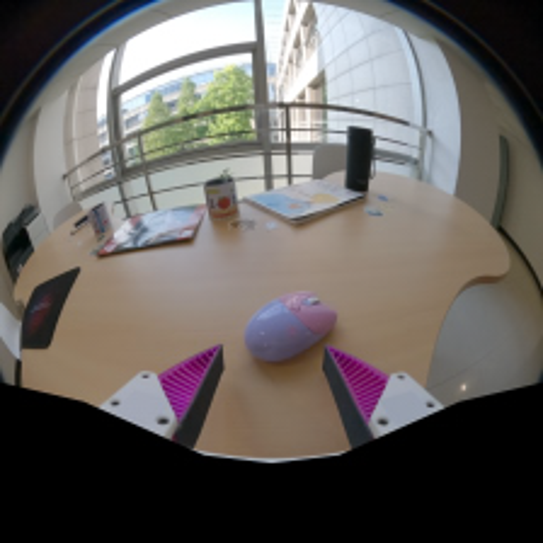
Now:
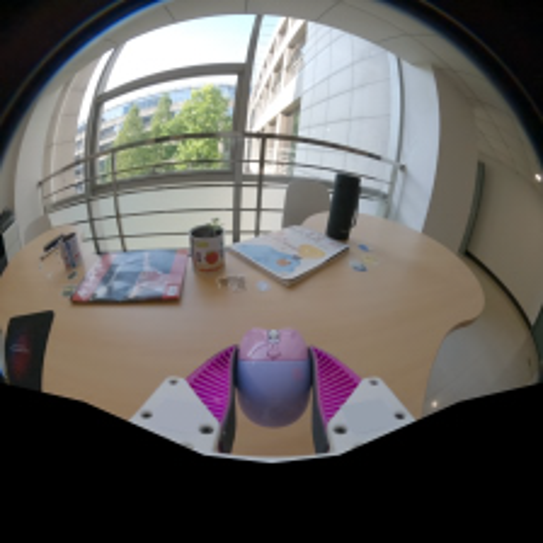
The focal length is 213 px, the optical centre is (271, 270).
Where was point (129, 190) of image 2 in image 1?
[160, 168]
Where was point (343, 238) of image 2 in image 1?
[361, 190]
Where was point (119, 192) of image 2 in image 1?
[151, 171]
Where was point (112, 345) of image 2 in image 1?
[127, 279]
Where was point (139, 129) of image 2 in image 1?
[165, 114]
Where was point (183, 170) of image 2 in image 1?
[211, 144]
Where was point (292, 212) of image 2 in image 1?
[320, 174]
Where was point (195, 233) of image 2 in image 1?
[208, 184]
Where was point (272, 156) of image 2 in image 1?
[297, 124]
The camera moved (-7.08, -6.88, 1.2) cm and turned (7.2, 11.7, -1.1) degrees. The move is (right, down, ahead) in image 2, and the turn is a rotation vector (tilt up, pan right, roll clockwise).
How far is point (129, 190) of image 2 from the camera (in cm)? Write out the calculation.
In image 1: (160, 168)
Lens distortion: too large to triangulate
Depth ≈ 146.5 cm
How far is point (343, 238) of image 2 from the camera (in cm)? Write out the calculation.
In image 1: (361, 190)
Lens distortion: too large to triangulate
Depth ≈ 65.0 cm
